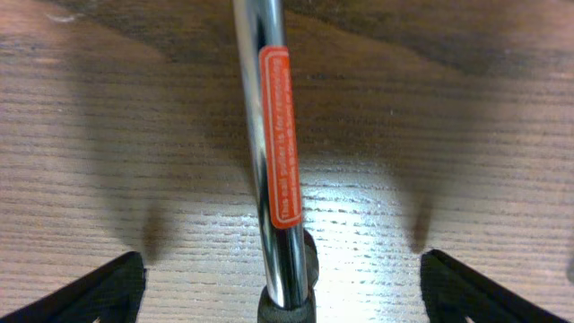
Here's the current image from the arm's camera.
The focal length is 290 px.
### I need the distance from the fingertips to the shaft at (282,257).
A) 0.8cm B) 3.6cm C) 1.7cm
B

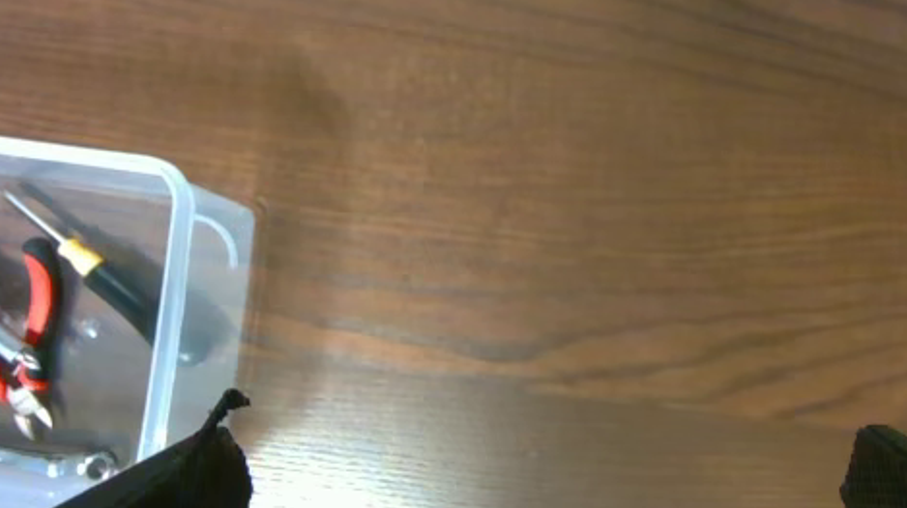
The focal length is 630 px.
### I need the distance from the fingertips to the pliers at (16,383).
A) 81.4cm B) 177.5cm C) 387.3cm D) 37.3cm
D

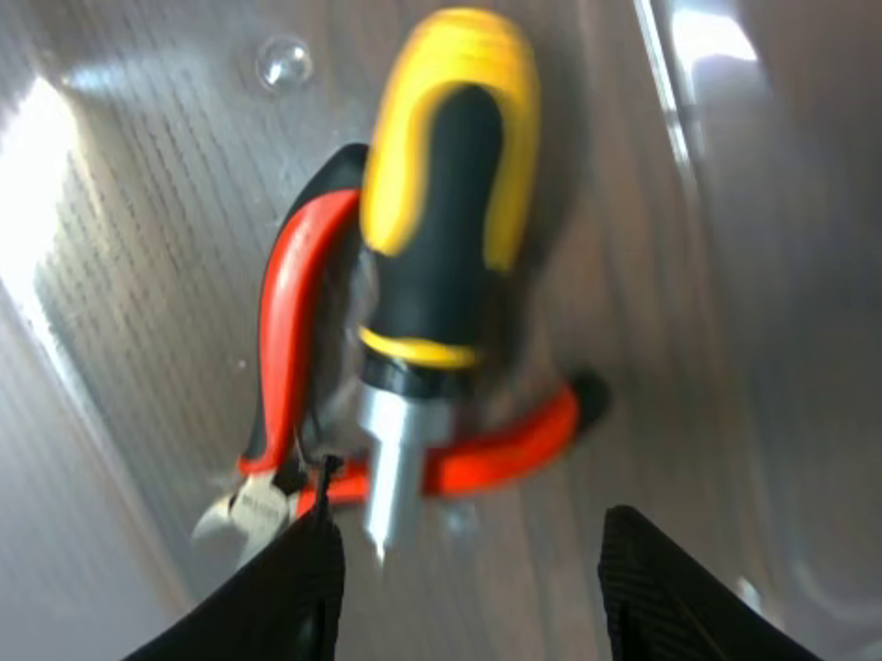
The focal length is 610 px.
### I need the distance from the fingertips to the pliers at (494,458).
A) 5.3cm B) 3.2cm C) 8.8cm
A

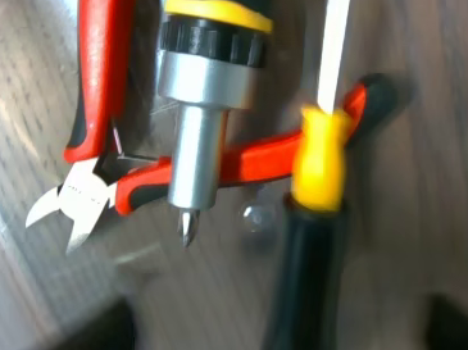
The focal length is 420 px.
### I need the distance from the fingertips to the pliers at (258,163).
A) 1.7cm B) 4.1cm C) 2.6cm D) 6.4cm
B

